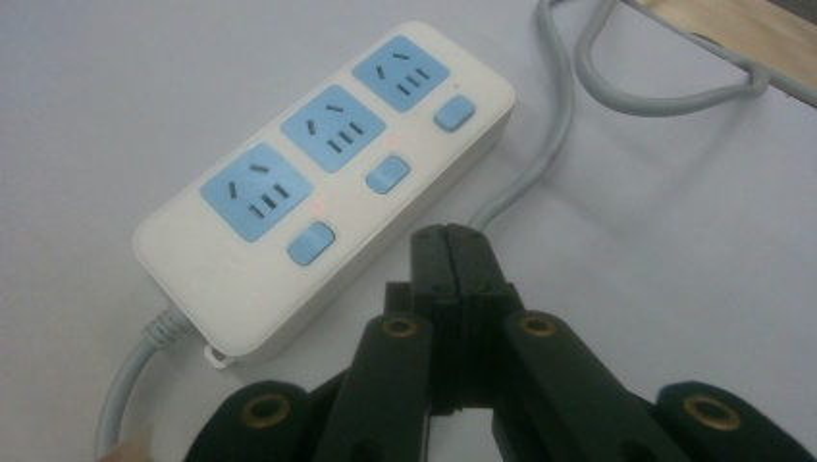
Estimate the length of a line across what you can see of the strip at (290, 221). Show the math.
True size ~ 18.6 cm
Edge pixels: (140, 340), (487, 67)
Apparent size = sqrt((487 - 140)**2 + (340 - 67)**2) = 442 px
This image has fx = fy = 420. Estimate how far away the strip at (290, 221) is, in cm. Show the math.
Depth = focal length * true size / apparent size = 420 * 18.6 / 442 = 17.7 cm
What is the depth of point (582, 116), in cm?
22.4
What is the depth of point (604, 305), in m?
0.19
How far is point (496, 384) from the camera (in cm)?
7.9
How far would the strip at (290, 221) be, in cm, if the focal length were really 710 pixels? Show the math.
Depth = focal length * true size / apparent size = 710 * 18.6 / 442 = 29.9 cm
